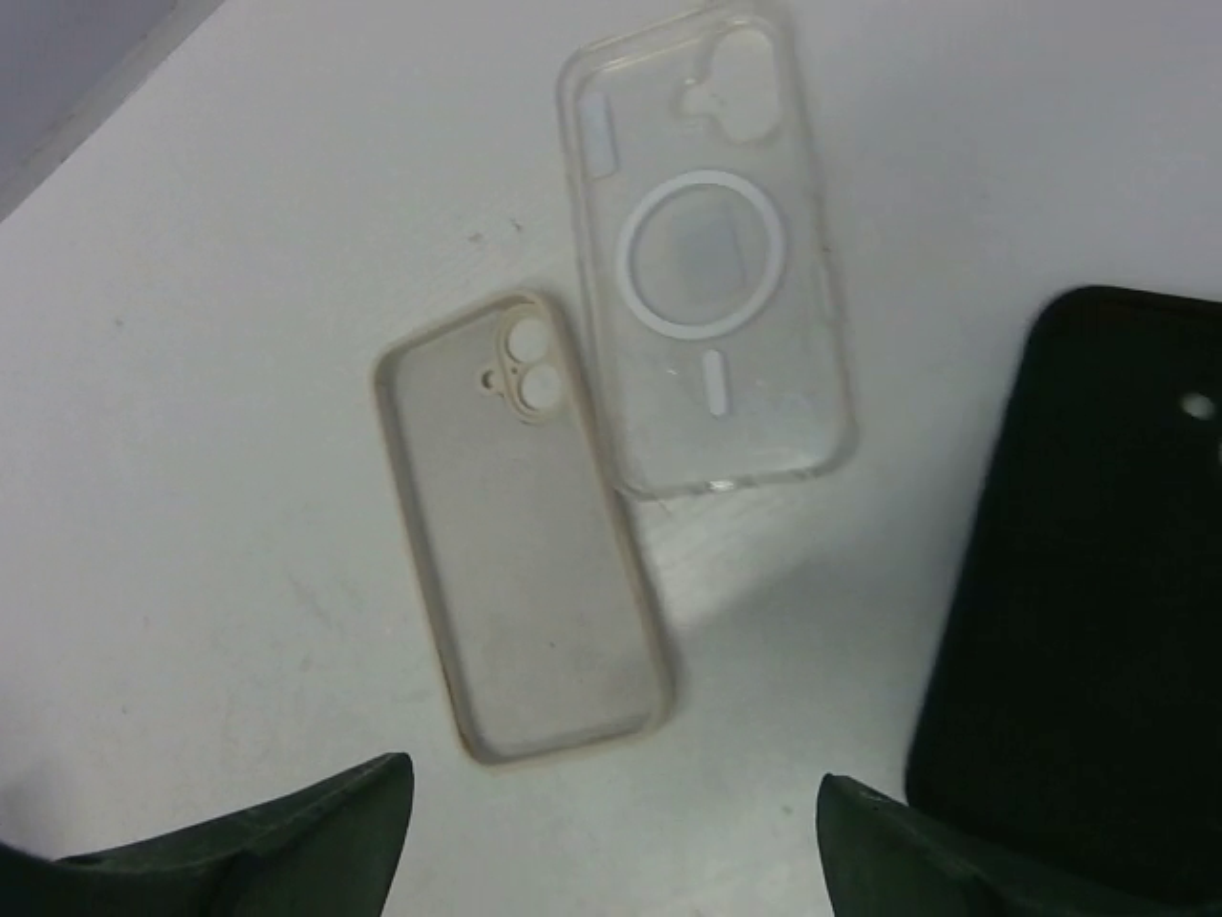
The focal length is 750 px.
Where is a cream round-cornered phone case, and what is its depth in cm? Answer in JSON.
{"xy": [537, 591], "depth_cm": 25.0}
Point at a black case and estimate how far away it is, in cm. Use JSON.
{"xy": [1066, 744], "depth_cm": 18.9}
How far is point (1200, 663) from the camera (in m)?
0.176
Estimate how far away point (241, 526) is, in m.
0.295
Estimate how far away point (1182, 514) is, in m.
0.175
